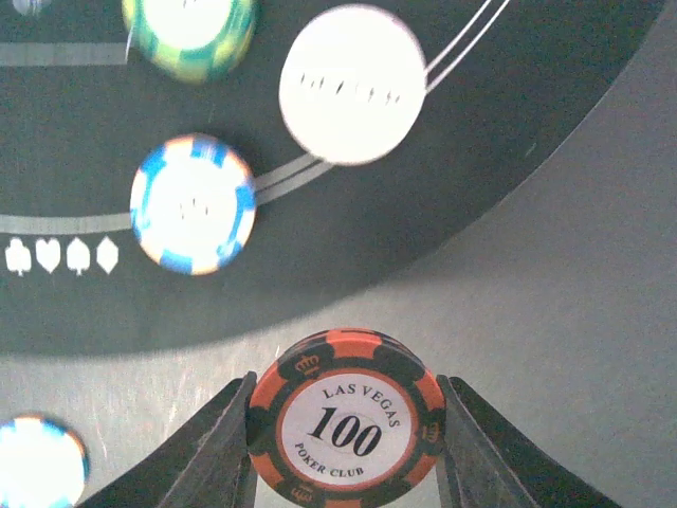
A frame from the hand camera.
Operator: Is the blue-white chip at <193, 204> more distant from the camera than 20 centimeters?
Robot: No.
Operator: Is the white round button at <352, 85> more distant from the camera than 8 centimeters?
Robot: Yes.
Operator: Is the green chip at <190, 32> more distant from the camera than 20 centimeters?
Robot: No.
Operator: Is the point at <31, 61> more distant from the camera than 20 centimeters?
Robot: No.
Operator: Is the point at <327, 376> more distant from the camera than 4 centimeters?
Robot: Yes.
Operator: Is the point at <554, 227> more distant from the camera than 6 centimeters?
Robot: Yes.
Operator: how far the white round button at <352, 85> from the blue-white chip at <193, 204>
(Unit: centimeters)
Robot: About 6.6 centimeters apart.
